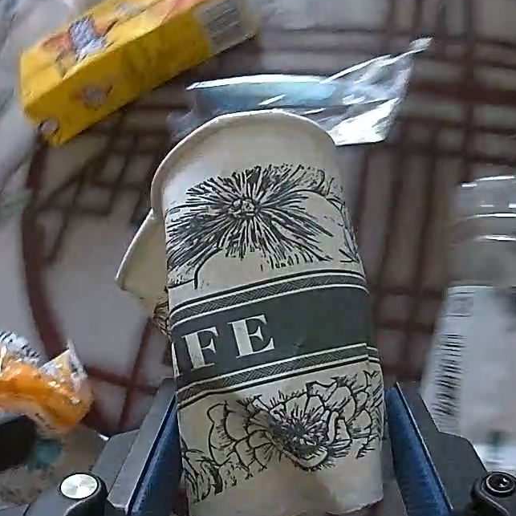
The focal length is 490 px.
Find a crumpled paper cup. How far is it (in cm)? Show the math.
Pixel: (266, 326)
Opposite edges: (171, 341), (368, 294)
Apparent size = sqrt((368 - 171)^2 + (341 - 294)^2) = 203 px
Physical size ≈ 4.6 cm
Depth = focal length * physical size / apparent size = 490 * 4.6 / 203 = 11.1 cm
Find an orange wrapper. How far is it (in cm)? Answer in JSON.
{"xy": [30, 375], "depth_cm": 15.5}
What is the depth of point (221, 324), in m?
0.105
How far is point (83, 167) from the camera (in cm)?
25.1
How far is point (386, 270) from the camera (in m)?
0.193
